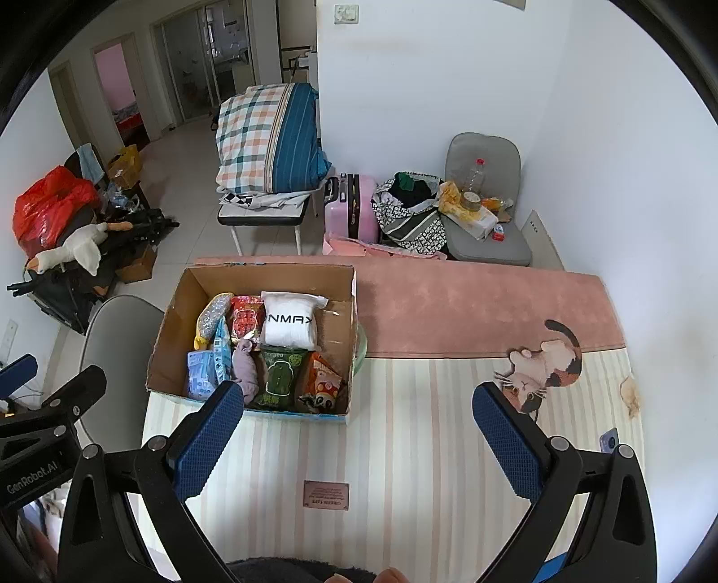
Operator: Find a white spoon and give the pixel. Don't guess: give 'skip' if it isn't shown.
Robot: skip
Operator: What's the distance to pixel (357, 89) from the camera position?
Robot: 87.0 centimetres.
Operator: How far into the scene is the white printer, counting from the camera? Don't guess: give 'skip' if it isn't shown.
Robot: skip
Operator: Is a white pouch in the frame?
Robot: Yes.
